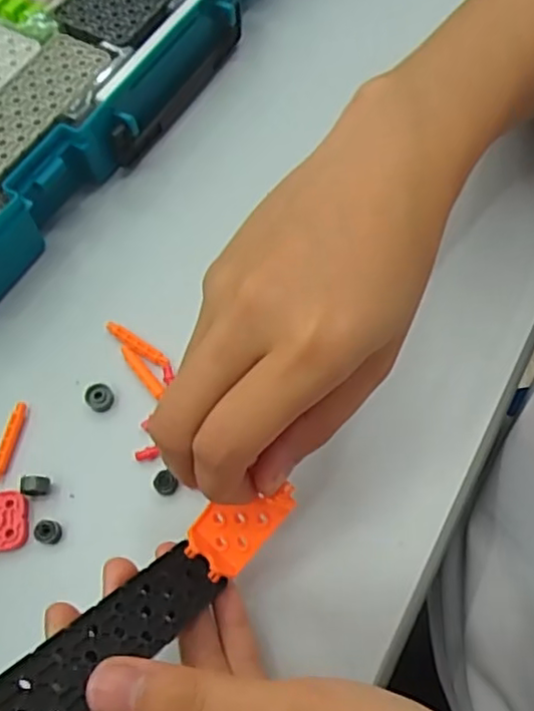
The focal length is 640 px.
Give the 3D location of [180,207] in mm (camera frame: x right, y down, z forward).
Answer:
(-48, -82, 362)

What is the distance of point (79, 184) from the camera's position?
35.5 centimetres

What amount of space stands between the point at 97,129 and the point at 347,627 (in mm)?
273

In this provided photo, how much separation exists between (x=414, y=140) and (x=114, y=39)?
0.21 meters

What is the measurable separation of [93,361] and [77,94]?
13.7 centimetres

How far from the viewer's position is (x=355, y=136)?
0.717 ft

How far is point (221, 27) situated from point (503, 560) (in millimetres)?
338

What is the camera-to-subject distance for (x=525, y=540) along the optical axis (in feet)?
1.05

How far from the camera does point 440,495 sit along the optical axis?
0.28 m

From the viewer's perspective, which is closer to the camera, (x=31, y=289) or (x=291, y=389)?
(x=291, y=389)

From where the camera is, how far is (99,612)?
20.7 cm

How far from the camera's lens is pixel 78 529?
0.911 ft

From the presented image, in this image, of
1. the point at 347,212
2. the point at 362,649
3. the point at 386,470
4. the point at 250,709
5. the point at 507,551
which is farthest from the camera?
the point at 507,551

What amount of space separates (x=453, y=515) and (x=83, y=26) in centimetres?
31.6

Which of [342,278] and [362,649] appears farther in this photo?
[362,649]

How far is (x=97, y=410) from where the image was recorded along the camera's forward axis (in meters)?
0.30

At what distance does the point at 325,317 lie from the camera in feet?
0.59

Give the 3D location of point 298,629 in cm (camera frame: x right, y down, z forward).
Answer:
(1.3, 11.2, 25.8)

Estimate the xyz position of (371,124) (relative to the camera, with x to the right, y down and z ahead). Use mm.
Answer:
(36, -78, 220)

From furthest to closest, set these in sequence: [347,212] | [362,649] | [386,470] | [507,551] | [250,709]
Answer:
[507,551] > [386,470] > [362,649] > [347,212] > [250,709]

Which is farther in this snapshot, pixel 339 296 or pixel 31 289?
pixel 31 289

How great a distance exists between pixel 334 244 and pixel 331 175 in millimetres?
32

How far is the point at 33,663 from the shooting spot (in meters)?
0.18
